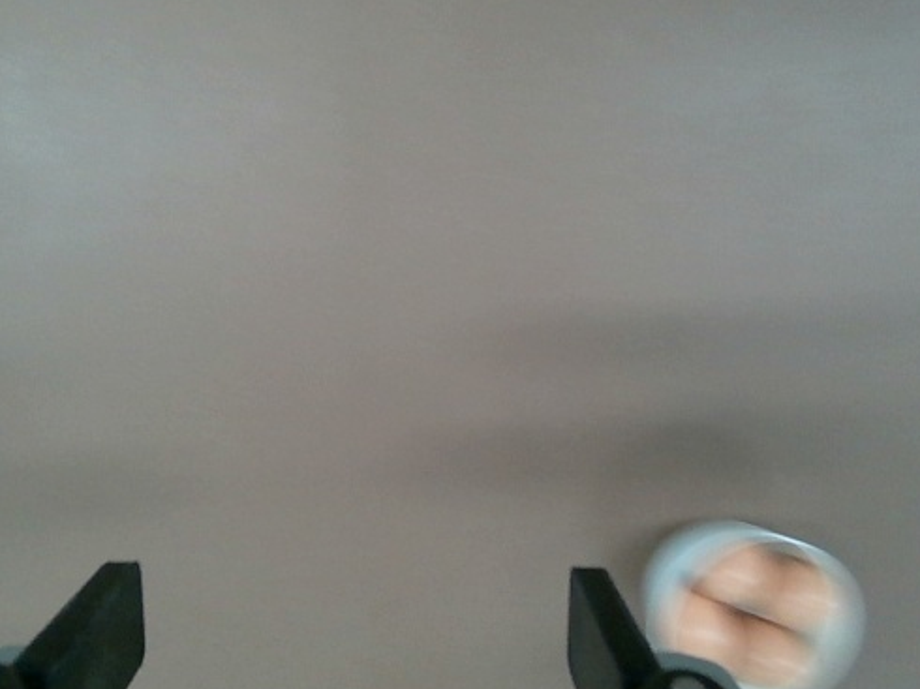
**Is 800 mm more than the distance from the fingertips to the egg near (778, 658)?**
yes

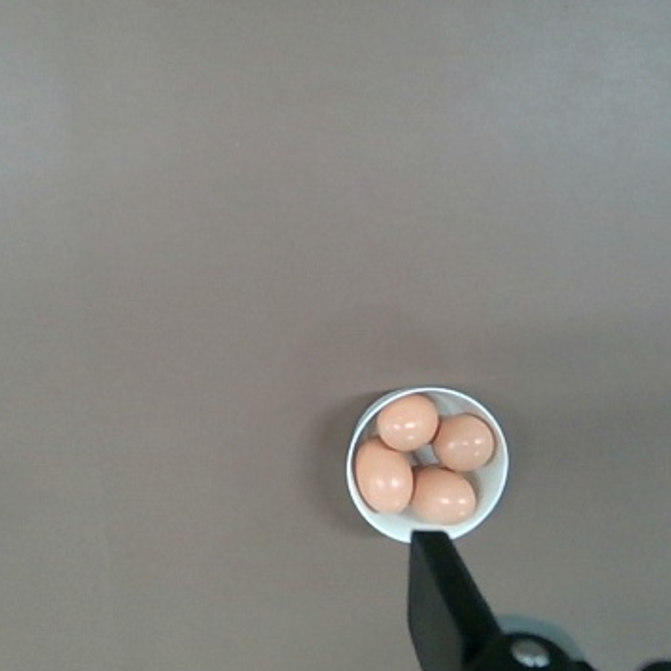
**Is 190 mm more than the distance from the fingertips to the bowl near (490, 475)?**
no

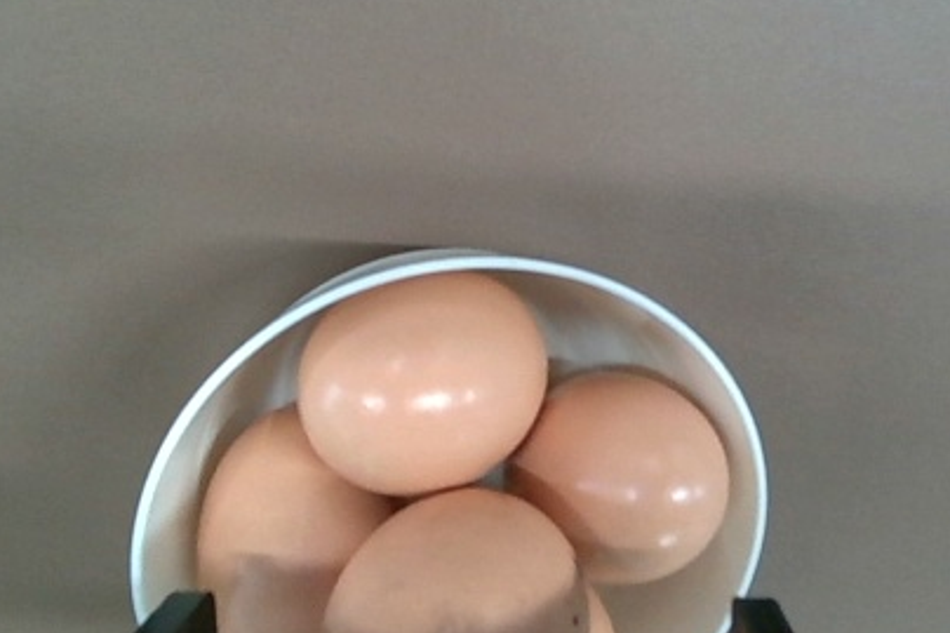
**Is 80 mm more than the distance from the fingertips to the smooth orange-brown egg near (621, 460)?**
yes

